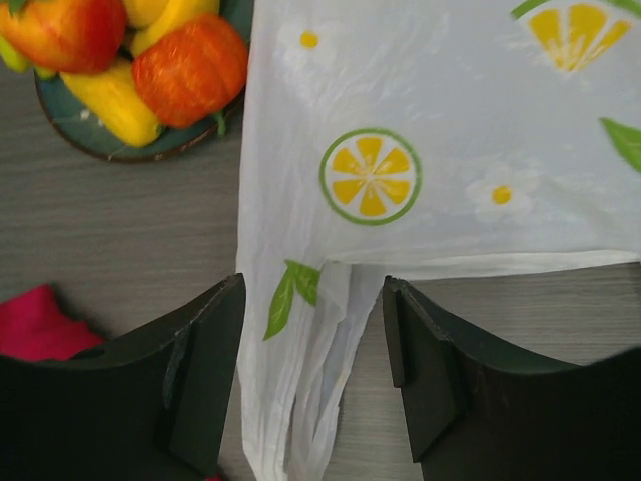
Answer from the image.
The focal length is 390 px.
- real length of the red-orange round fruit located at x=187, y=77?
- close to 2.9 in
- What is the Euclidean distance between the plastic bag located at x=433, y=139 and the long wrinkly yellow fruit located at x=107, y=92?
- Straight line: 9.0 in.
